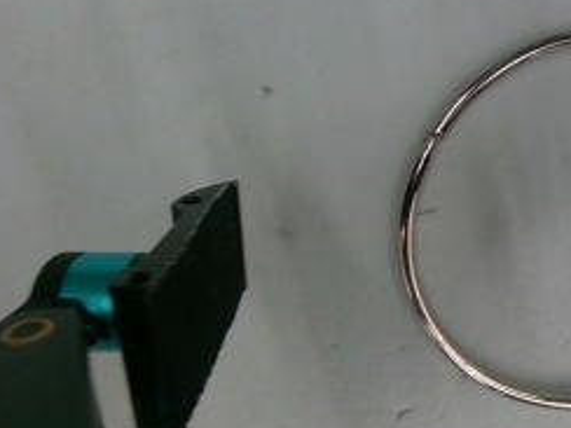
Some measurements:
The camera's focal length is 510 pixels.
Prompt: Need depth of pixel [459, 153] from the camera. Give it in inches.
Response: 4.2

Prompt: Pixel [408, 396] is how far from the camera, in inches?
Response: 4.9

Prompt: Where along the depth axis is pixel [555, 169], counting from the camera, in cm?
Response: 10.5

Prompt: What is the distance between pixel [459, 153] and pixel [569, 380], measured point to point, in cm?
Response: 6.2

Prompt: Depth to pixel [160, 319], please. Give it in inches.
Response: 2.6

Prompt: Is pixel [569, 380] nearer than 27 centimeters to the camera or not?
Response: Yes

